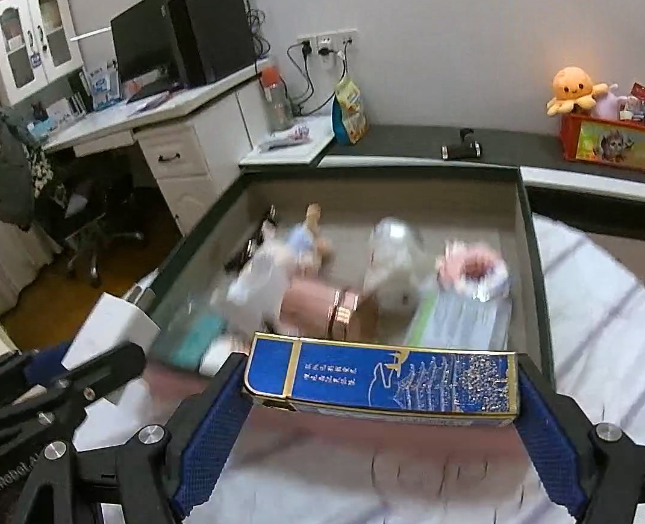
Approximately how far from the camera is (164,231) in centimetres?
190.6

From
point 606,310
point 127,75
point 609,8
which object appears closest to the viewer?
point 606,310

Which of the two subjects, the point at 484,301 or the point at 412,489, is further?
the point at 484,301

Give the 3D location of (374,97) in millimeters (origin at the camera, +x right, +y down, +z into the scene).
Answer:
(184, -630, 1320)

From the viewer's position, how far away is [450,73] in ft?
3.725

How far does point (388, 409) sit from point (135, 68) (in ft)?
6.308

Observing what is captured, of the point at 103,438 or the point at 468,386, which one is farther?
the point at 103,438

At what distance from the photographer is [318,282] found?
0.247 meters

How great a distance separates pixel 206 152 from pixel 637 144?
138.0 centimetres

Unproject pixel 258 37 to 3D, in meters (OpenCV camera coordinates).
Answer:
(-0.293, -0.913, 1.317)

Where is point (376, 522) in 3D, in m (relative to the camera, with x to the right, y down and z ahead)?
(0.024, 0.141, 0.164)

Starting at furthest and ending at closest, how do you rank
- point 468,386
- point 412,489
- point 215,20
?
point 215,20 > point 412,489 > point 468,386

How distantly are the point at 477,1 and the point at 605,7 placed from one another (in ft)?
1.457

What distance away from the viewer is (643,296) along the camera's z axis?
0.213 metres

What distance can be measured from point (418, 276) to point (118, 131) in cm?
137.8

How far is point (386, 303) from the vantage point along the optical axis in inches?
9.63

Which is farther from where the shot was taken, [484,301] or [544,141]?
[544,141]

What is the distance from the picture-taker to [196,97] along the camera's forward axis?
1054 mm

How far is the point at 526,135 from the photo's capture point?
3.644 ft

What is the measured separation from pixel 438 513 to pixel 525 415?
121 mm

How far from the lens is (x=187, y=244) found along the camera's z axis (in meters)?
0.312

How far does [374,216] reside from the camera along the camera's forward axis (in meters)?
0.362

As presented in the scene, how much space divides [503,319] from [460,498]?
11.0cm
